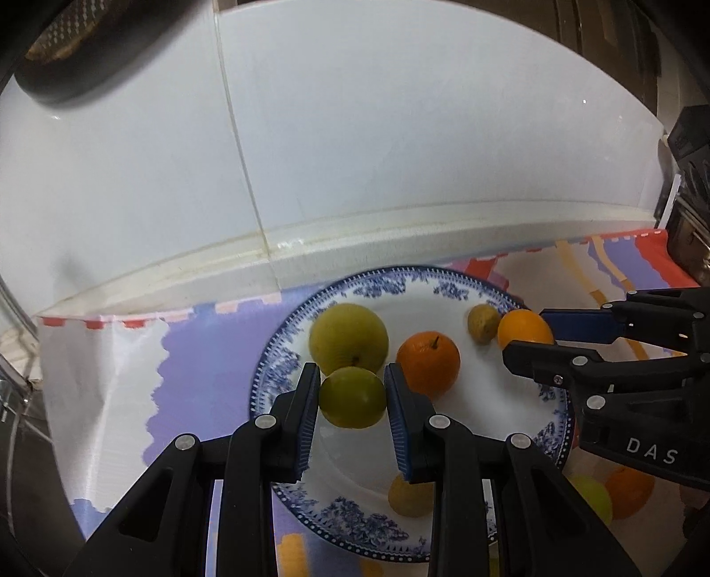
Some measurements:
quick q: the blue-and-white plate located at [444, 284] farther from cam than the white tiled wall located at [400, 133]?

Yes.

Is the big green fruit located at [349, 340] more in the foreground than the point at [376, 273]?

Yes.

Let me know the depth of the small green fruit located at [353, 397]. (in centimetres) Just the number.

10.2

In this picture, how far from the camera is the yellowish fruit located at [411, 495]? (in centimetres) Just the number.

10.2

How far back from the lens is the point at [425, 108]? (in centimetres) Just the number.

16.1

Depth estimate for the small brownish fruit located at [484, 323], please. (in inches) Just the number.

7.0

